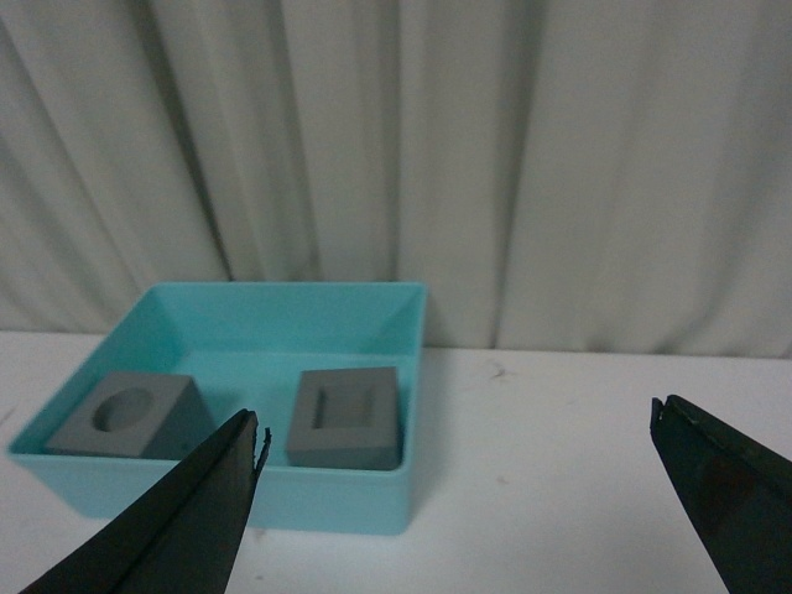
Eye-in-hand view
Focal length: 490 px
fingertips to the square-recess cube seen at (344, 420) along approach axis (inches) = 9.4
left-right and up-down from the gripper's centerline to the square-recess cube seen at (344, 420) (inches; positive means left and down) = +2.1, +9.0
